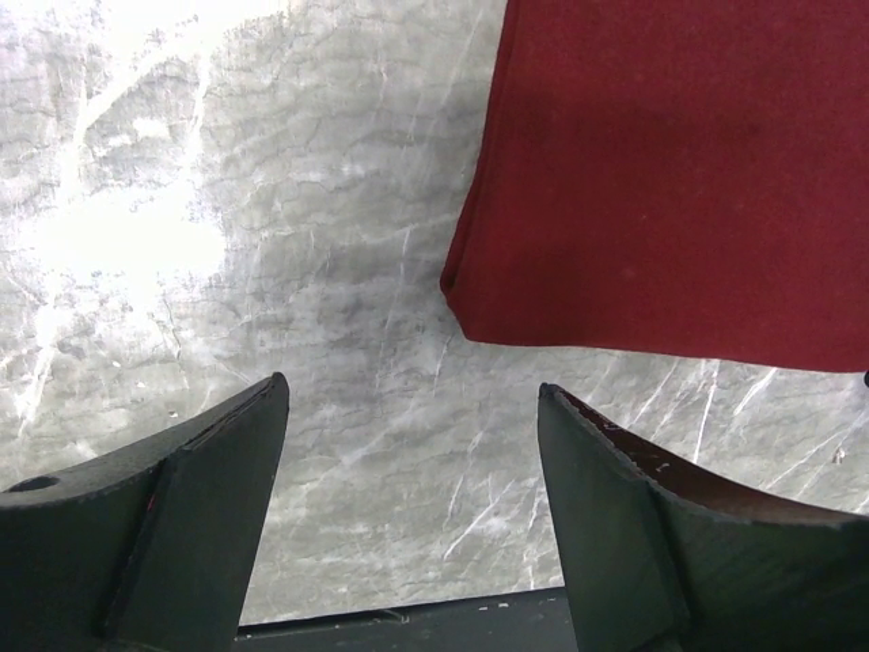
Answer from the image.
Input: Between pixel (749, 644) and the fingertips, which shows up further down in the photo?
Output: pixel (749, 644)
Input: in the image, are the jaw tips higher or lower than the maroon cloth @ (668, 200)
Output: lower
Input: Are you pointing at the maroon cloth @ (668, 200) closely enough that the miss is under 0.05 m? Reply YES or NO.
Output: NO
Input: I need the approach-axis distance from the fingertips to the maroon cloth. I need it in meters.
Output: 0.077
